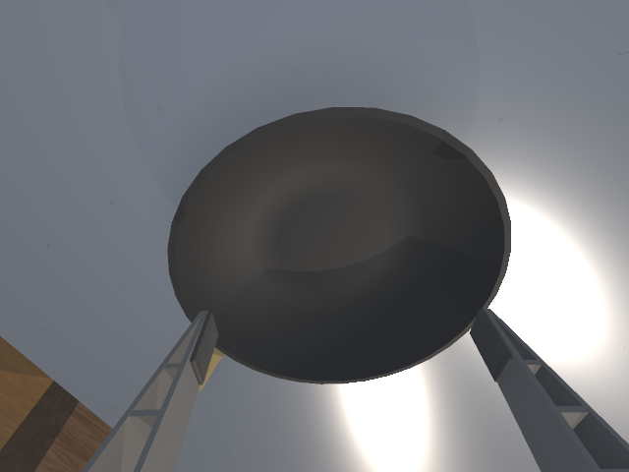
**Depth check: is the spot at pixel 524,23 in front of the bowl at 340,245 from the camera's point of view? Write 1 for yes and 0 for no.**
1

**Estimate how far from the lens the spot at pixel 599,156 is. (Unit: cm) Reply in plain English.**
15.6 cm, roughly.

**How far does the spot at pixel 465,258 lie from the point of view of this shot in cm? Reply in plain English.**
It's about 15.8 cm away.

